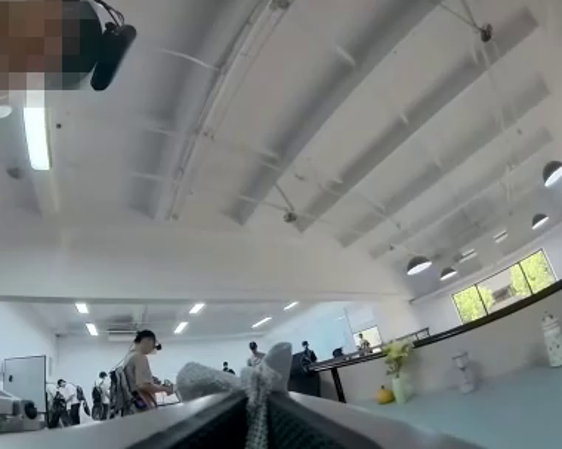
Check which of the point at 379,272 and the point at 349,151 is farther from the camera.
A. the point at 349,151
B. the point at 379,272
B.
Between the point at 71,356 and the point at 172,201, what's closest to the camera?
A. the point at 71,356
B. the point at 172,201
B.
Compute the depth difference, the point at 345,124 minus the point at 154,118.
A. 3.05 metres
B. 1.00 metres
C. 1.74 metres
B.
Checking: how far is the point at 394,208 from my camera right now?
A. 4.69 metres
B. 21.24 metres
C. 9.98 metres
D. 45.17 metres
A.
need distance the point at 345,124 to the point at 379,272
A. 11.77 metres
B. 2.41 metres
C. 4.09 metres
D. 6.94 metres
C.
